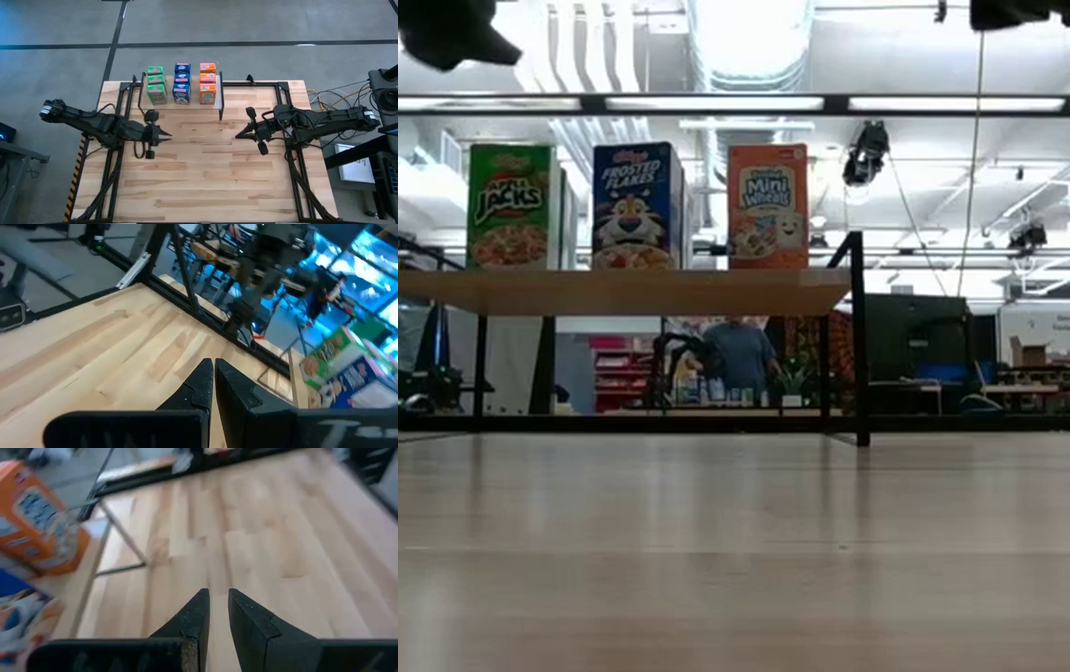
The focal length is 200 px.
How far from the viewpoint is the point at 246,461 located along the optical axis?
2.028 feet

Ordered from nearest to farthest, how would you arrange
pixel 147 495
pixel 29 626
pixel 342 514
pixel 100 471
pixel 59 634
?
pixel 29 626, pixel 59 634, pixel 342 514, pixel 147 495, pixel 100 471

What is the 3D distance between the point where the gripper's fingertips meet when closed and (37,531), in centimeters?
23.6

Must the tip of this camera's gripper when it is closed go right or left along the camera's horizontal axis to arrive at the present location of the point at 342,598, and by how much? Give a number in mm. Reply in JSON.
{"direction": "right", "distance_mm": 217}

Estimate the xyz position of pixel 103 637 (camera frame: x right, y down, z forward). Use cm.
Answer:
(-18.1, 13.9, 37.2)

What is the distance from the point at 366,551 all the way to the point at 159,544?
0.42 metres

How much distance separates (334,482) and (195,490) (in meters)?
0.35

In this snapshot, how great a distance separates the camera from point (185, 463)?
0.65 m

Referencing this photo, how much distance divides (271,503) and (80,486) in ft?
9.57

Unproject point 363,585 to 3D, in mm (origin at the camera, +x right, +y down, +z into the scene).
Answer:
(264, 38, 323)

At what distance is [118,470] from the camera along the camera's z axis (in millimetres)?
755

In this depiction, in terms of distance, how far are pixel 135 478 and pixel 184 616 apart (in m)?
0.71

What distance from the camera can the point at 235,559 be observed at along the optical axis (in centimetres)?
41.0

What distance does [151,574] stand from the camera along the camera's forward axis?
43.5 centimetres

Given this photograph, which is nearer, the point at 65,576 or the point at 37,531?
the point at 37,531

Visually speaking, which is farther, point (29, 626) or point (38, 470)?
point (38, 470)

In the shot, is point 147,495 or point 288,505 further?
point 147,495

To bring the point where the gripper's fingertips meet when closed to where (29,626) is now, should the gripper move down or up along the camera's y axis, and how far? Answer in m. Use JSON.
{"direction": "down", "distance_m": 0.046}

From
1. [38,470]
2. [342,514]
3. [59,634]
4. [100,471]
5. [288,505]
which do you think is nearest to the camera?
[59,634]

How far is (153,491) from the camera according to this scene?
0.63 meters

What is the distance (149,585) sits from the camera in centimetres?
41.8

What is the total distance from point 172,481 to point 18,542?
49.5cm

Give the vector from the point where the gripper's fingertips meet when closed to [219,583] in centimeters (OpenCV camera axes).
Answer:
(2.6, 2.3, 27.5)

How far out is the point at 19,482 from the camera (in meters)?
0.22

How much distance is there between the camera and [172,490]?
609 millimetres

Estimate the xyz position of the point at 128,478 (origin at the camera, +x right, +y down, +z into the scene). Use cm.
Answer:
(-24.6, -28.5, 68.8)

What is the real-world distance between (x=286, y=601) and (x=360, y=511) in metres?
0.26
